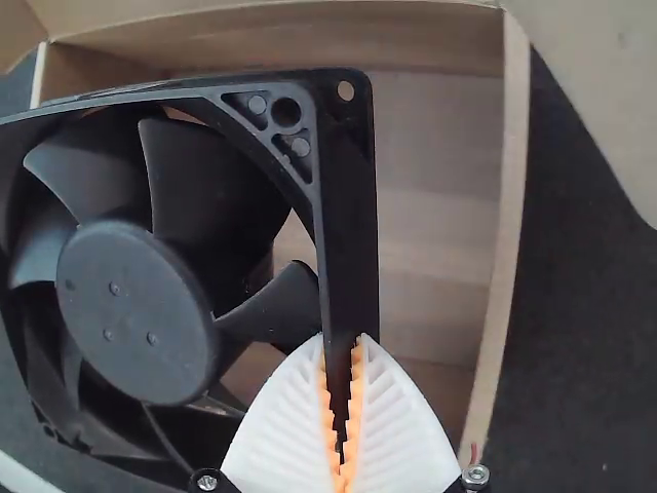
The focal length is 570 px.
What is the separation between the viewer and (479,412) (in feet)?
0.46

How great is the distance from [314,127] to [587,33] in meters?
0.15

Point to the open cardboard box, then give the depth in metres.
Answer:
[482, 205], 0.221 metres

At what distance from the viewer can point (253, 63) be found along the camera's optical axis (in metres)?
0.24

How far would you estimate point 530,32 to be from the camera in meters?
0.20

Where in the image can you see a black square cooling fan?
(180, 262)

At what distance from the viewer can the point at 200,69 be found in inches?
9.96

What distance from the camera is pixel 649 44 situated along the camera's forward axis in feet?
0.61

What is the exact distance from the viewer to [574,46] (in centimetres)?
20.0

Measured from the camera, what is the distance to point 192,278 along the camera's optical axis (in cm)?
13.3

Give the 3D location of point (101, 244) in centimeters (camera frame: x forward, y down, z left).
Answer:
(13.8, -0.4, 6.2)

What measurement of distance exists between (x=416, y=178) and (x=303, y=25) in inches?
3.20

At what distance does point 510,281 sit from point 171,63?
0.608ft

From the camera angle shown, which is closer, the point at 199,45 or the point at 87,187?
the point at 87,187

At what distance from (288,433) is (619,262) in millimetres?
158

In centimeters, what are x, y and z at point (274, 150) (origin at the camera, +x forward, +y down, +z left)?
(12.2, -2.4, 1.4)

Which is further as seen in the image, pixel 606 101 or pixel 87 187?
pixel 606 101

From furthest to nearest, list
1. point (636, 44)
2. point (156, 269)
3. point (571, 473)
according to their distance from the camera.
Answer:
point (571, 473), point (636, 44), point (156, 269)

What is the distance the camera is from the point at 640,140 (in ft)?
0.64
